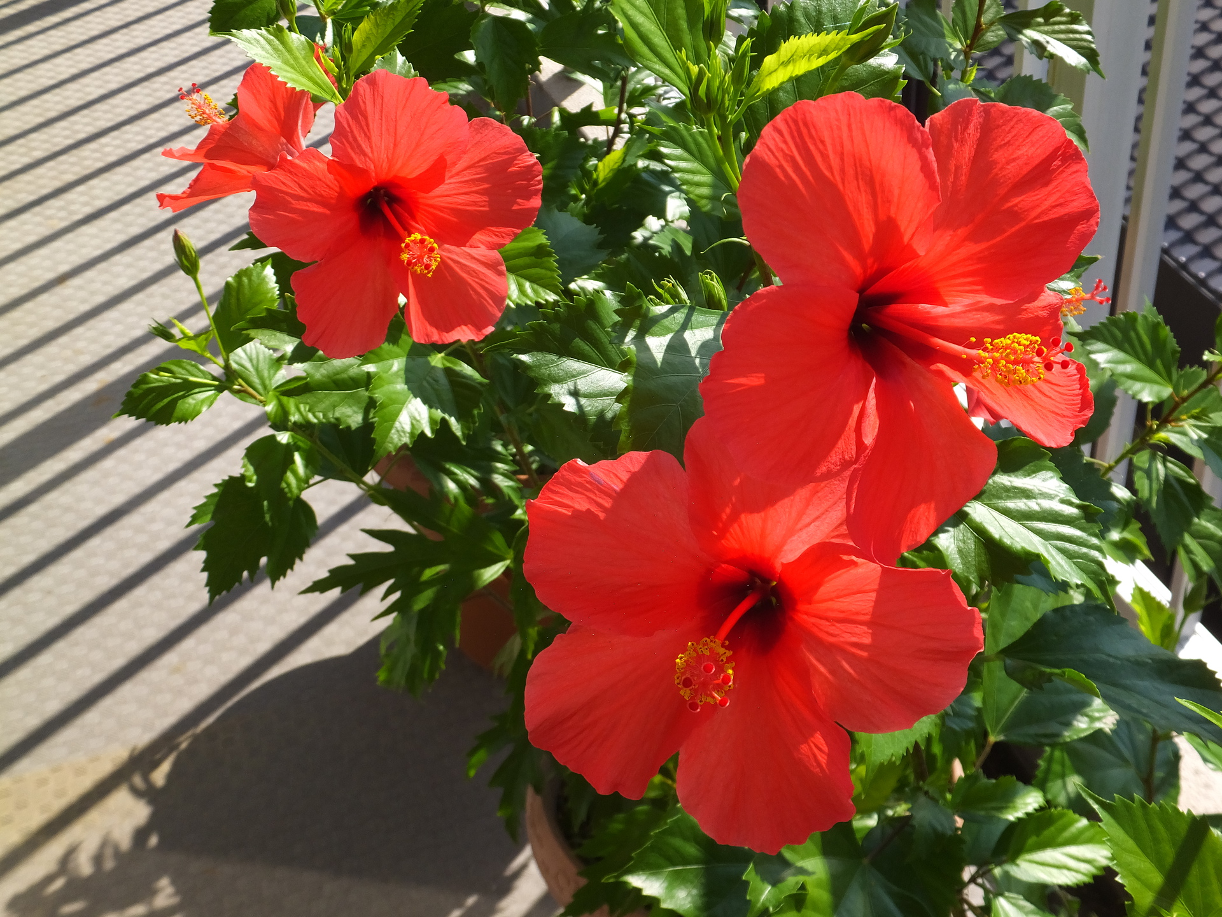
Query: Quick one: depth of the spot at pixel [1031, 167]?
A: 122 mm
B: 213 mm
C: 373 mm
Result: C
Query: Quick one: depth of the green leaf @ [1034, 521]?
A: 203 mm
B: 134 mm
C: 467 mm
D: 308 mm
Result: C
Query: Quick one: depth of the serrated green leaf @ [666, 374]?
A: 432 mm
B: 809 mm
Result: A
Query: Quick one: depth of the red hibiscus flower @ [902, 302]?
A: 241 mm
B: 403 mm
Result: B
